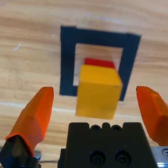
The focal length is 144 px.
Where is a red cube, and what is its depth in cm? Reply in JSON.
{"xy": [99, 62], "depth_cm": 19.8}
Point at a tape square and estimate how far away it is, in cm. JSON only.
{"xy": [67, 62], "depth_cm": 20.1}
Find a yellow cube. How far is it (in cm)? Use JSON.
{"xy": [99, 90], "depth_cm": 12.8}
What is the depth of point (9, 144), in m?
0.079
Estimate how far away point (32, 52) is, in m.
0.195
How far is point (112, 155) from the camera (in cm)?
6.5
